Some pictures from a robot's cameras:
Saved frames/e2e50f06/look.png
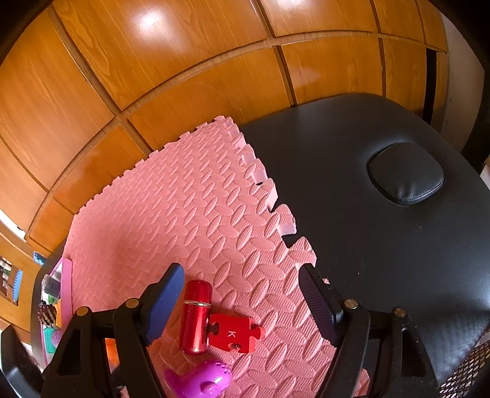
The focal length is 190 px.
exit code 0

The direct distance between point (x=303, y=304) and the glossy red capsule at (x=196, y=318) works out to 9 centimetres.
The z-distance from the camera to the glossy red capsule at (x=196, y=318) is 14 centimetres.
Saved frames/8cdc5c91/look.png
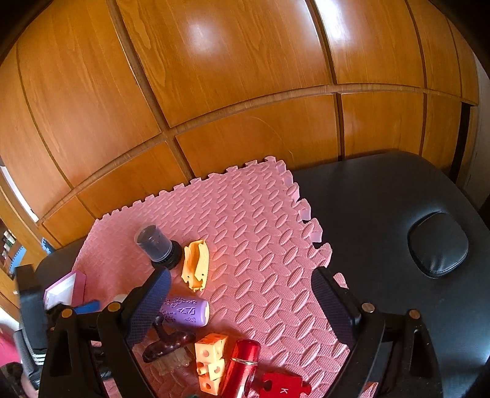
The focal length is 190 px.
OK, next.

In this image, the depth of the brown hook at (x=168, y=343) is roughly 13 centimetres.
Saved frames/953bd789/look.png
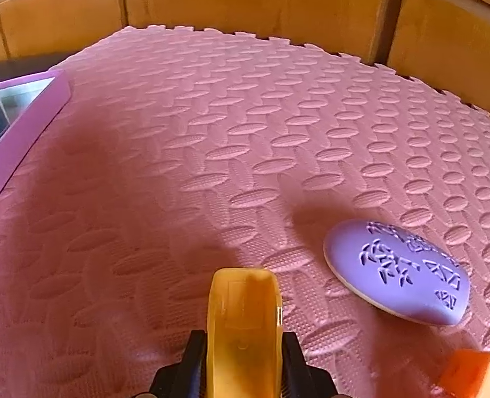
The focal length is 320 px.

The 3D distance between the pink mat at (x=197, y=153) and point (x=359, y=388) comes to 16 centimetres.
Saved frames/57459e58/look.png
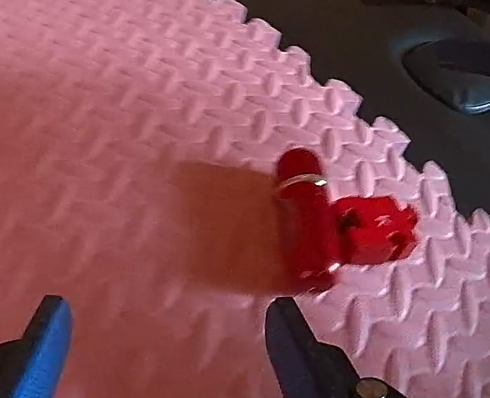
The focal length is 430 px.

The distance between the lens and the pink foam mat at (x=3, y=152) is 21 centimetres.
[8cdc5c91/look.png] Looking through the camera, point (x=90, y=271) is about 31 centimetres away.
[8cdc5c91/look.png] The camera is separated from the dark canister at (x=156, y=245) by 24 centimetres.
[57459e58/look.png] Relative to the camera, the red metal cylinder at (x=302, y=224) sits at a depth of 19 centimetres.
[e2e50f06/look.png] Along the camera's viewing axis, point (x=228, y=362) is 13 centimetres out.
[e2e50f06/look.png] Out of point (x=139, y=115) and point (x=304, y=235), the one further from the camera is point (x=139, y=115).
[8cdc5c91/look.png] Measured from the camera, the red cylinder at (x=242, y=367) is 13 centimetres away.
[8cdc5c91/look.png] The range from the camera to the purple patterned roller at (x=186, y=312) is 18 centimetres.
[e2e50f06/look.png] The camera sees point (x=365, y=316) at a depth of 6 centimetres.
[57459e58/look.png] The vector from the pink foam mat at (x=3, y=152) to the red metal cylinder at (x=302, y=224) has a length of 16 centimetres.
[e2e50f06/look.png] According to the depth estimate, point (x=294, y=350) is 12 centimetres from the camera.
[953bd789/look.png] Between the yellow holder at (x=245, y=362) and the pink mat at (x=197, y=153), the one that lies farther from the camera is the pink mat.
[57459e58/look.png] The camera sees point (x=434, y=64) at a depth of 42 centimetres.
